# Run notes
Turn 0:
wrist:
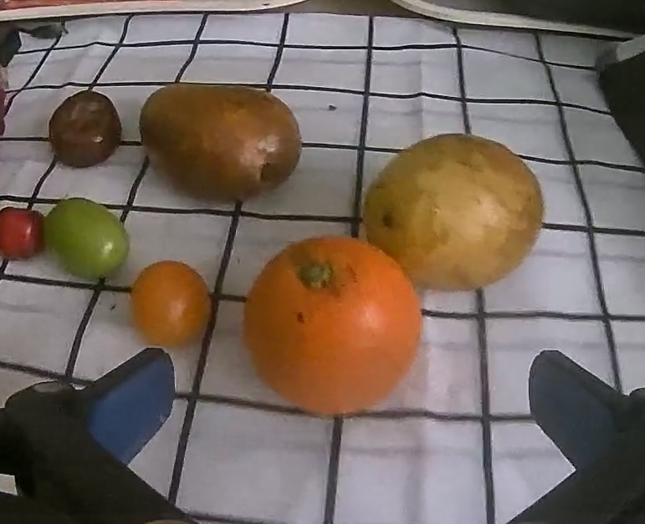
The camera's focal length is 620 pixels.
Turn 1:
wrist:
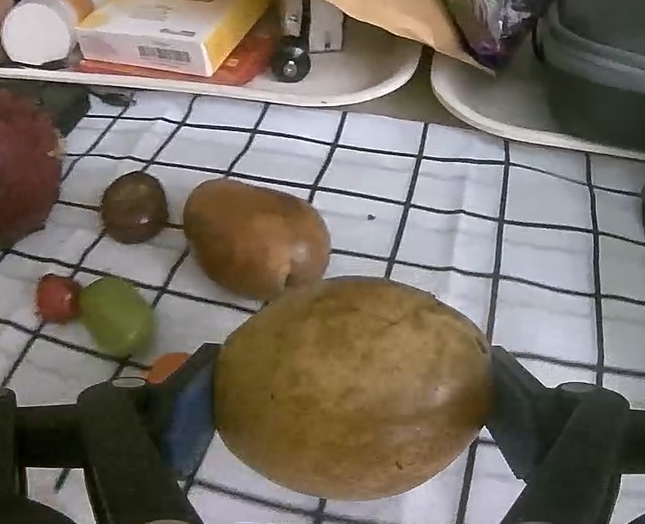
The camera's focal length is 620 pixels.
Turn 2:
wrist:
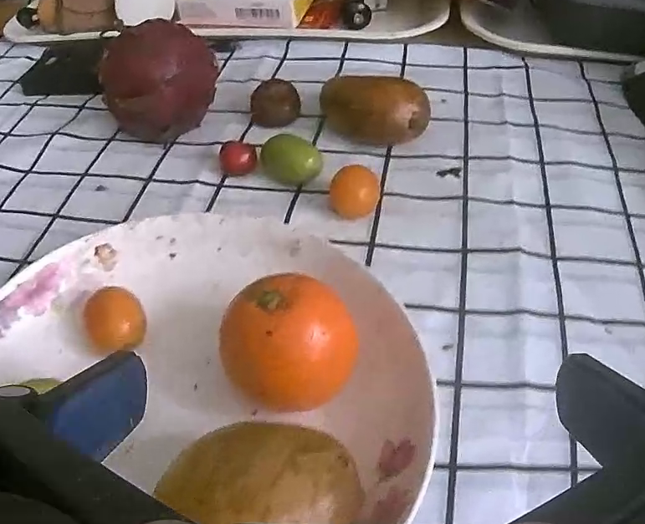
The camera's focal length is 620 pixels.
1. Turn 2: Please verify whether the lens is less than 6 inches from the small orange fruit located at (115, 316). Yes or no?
no
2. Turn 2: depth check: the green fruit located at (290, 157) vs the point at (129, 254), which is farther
the green fruit located at (290, 157)
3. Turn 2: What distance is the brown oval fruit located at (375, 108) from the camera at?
14.0 inches
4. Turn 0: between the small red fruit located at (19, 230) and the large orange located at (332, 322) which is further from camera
the small red fruit
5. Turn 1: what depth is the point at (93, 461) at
2.9 inches
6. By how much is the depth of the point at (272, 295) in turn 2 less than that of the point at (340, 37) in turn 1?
7.0 inches
